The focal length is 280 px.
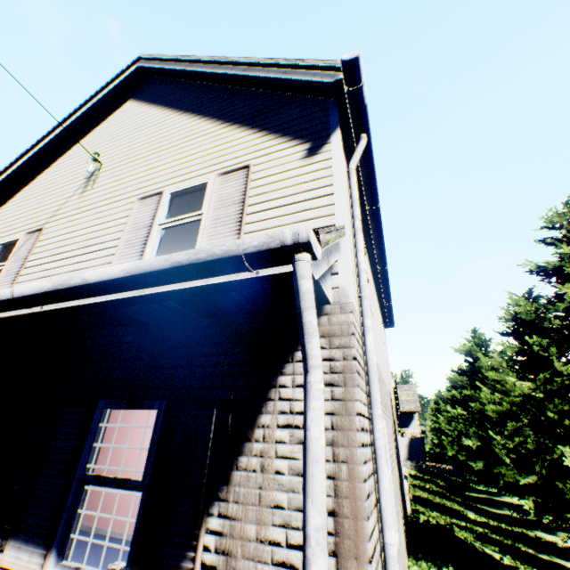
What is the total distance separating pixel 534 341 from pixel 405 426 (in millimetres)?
36552

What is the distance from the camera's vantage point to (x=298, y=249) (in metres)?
1.67

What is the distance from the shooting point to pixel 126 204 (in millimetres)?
5418

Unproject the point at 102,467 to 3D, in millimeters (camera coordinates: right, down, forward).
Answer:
(-4878, 4878, 7633)

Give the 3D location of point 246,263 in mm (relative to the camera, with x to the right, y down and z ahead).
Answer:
(-246, -138, 1808)

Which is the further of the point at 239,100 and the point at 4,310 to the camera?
the point at 239,100

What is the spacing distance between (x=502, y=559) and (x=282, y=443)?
9139mm

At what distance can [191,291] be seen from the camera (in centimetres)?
224

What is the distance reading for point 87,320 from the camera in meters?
3.71

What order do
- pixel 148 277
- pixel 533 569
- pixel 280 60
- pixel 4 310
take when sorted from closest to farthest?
pixel 148 277, pixel 4 310, pixel 280 60, pixel 533 569

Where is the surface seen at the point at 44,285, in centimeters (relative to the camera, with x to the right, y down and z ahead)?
(-203, 0, 241)

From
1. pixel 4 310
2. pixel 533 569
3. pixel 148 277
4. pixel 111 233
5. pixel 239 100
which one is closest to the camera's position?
pixel 148 277

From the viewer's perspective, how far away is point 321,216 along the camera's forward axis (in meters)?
3.55

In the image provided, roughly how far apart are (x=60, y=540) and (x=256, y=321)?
2936 millimetres

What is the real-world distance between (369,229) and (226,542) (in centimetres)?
626

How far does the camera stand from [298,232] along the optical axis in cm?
166

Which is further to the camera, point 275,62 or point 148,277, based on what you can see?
point 275,62

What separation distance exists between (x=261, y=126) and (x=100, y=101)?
576 centimetres

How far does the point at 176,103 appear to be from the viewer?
6664 mm

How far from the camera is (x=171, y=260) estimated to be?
197cm

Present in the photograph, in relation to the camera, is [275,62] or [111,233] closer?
[275,62]

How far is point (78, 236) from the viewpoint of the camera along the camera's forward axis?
5.52m

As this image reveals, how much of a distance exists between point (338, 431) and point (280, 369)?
0.77m
